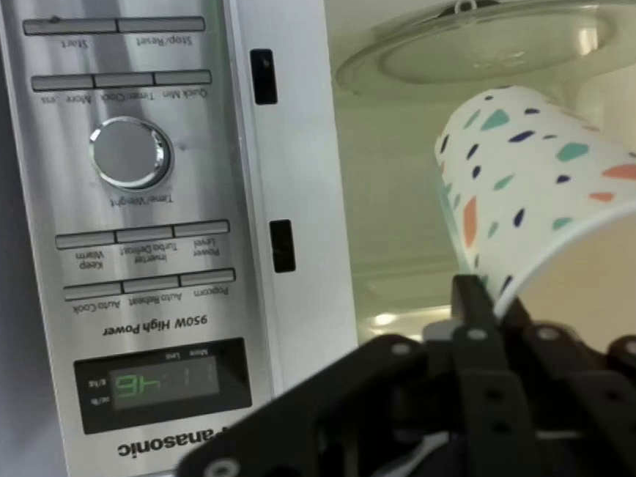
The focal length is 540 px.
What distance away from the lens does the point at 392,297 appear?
532mm

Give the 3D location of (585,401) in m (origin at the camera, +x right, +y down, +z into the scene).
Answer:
(0.047, 0.029, 0.090)

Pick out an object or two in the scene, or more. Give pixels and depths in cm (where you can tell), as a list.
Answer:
- glass turntable (516, 42)
- microwave (303, 166): 27.4 cm
- speckled paper cup (545, 169): 15.9 cm

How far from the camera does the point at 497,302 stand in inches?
5.54

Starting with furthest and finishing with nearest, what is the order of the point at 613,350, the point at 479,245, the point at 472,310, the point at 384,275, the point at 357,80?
1. the point at 384,275
2. the point at 357,80
3. the point at 479,245
4. the point at 472,310
5. the point at 613,350

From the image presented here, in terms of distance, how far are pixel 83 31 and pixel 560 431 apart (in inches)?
8.78

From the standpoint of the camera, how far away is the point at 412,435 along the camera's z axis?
12.1cm

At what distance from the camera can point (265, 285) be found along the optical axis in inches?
10.28

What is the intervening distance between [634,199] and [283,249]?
0.573ft

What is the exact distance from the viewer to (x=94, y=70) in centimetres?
22.8

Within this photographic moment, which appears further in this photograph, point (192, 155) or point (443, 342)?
point (192, 155)

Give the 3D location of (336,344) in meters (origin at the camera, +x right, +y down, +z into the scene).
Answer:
(0.010, 0.056, 0.281)

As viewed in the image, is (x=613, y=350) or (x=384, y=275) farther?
(x=384, y=275)

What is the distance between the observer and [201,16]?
0.757ft

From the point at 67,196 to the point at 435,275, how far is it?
40.9 centimetres

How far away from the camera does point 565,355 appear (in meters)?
0.112

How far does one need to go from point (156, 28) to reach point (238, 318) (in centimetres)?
12.5

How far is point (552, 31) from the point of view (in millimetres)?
369
